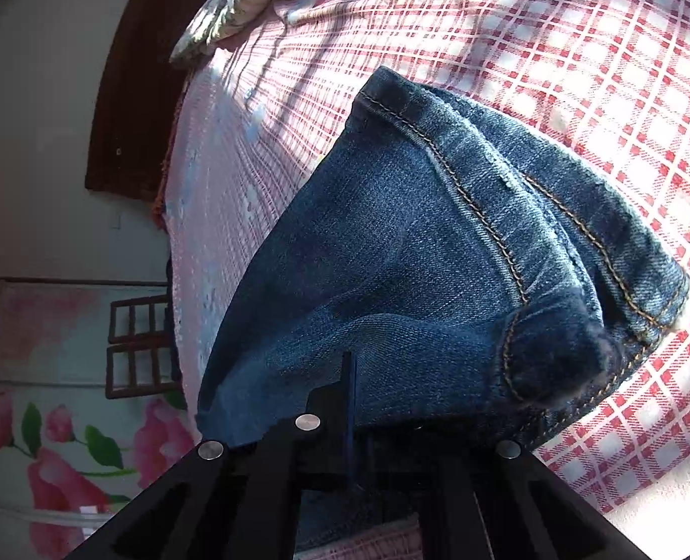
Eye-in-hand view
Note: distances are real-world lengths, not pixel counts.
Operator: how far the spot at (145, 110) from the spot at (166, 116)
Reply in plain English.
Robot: approx 14 cm
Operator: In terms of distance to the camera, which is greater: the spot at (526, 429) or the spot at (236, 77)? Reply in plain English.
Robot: The spot at (236, 77) lies farther out.
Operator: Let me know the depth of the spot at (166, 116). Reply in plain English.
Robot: It's roughly 132 cm from the lens.
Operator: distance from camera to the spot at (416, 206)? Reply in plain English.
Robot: Roughly 11 cm from the viewpoint.
